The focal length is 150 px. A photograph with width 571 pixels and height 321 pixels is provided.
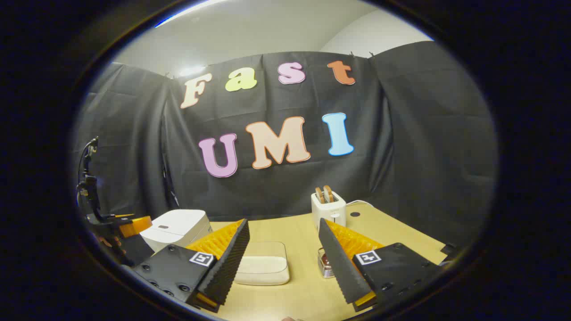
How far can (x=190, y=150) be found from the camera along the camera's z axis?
2.192 ft

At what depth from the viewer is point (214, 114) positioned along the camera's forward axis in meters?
0.673

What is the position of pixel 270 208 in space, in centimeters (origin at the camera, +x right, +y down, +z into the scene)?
(-8.9, 28.0, 76.2)

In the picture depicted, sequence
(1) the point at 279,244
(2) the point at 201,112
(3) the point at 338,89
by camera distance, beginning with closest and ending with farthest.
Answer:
(1) the point at 279,244, (2) the point at 201,112, (3) the point at 338,89

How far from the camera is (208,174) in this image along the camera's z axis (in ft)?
2.250

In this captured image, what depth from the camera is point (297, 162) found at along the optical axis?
75.6 cm

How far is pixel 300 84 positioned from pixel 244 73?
363mm

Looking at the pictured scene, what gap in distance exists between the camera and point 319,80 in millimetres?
737

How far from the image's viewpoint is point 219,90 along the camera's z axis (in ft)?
2.206

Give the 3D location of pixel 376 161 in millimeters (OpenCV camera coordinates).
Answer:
(578, -20, 792)

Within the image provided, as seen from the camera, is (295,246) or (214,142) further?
(214,142)

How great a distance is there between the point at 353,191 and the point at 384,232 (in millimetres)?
399

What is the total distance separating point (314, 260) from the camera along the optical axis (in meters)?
0.360

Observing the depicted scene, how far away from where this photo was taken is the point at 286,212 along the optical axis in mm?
765

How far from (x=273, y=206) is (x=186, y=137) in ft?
2.212

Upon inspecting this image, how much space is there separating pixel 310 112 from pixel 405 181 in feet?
2.729

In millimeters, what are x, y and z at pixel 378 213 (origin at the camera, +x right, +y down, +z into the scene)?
(455, 276, 567)

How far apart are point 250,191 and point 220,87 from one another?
0.716 meters

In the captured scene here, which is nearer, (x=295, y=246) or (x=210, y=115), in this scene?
(x=295, y=246)

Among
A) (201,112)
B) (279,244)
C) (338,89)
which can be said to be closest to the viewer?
(279,244)

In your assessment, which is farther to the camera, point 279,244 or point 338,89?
point 338,89

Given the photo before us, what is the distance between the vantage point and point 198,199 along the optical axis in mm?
686

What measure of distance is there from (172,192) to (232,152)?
21.29 inches
